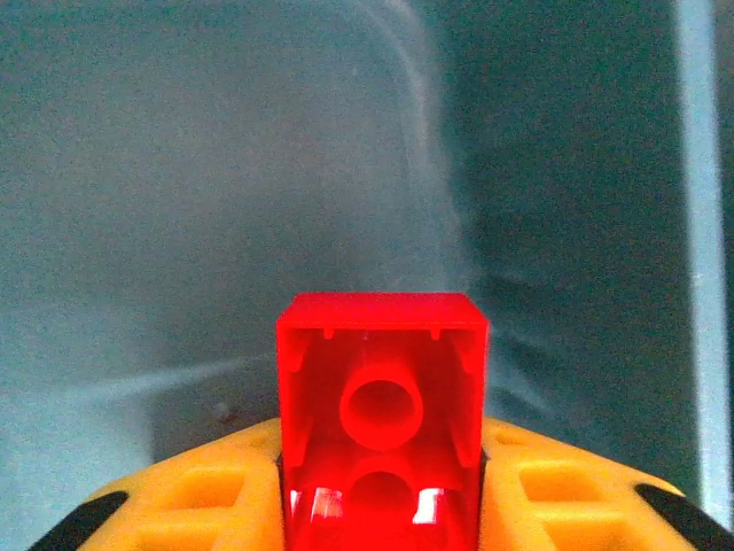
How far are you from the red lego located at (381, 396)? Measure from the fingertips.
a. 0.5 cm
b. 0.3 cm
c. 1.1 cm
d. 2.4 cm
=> d
